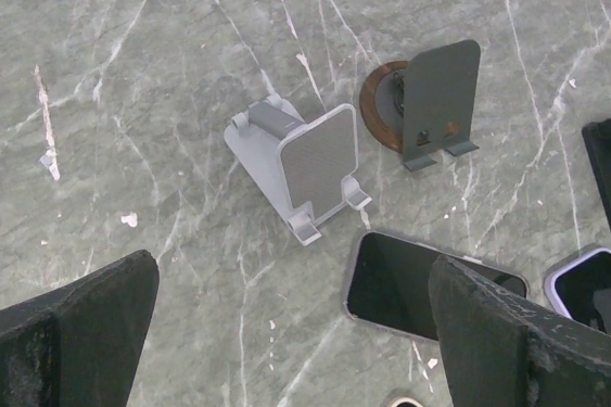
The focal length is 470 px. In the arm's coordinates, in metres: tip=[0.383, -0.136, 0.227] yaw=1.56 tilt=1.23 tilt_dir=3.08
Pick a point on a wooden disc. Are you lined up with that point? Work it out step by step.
Wooden disc: pixel (371, 107)
Spot straight below the gripper: (257, 323)
Offset right in the picture: about 0.092 m
Offset up in the picture: about 0.189 m
Picture right, in the arm's axes = (cos(yaw), sin(yaw)) = (cos(1.56), sin(1.56)) = (0.011, 1.000)
Picture up, in the arm's axes = (-sin(yaw), cos(yaw)) = (-1.000, 0.011)
Move = offset right * picture right + offset up * picture up = 0.092 * (0.011, 1.000) + 0.189 * (-1.000, 0.011) = (-0.188, 0.094) m
Target = tip + move = (0.383, -0.136) + (-0.188, 0.094) = (0.195, -0.042) m
Length of the move = sqrt((-0.188)^2 + 0.094^2) = 0.210 m
Lined up (within 0.02 m)? 0.210 >= 0.02, so no
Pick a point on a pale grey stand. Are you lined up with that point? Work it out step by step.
Pale grey stand: pixel (313, 164)
Spot straight below the gripper: (257, 323)
Offset right in the picture: about 0.030 m
Offset up in the picture: about 0.101 m
Picture right, in the arm's axes = (cos(yaw), sin(yaw)) = (cos(1.56), sin(1.56)) = (0.011, 1.000)
Picture up, in the arm's axes = (-sin(yaw), cos(yaw)) = (-1.000, 0.011)
Move = offset right * picture right + offset up * picture up = 0.030 * (0.011, 1.000) + 0.101 * (-1.000, 0.011) = (-0.101, 0.031) m
Target = tip + move = (0.383, -0.136) + (-0.101, 0.031) = (0.282, -0.105) m
Length of the move = sqrt((-0.101)^2 + 0.031^2) = 0.106 m
Lined up (within 0.02 m)? 0.106 >= 0.02, so no
